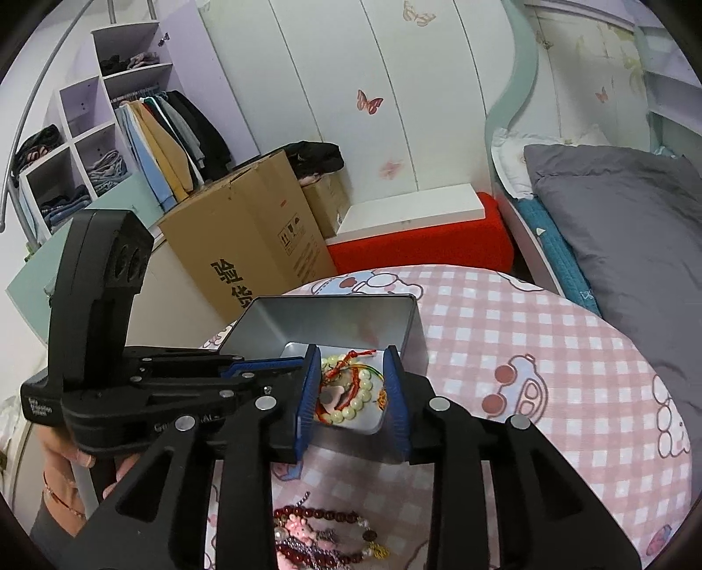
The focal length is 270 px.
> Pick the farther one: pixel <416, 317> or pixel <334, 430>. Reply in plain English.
Between pixel <416, 317> and pixel <334, 430>, the more distant from the lens is pixel <416, 317>.
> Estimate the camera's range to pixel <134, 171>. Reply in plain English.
Pixel <134, 171> lies at roughly 79.6 centimeters from the camera.
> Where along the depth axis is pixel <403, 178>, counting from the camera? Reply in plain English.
From the lens, pixel <403, 178> is about 123.4 centimeters away.
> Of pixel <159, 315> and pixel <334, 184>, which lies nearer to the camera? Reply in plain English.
The nearer to the camera, of pixel <159, 315> and pixel <334, 184>, is pixel <159, 315>.
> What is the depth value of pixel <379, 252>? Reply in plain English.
Pixel <379, 252> has a depth from the camera of 111.1 centimeters.
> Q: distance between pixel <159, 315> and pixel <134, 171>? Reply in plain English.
Straight-line distance, pixel <159, 315> to pixel <134, 171>: 62.5 centimeters.
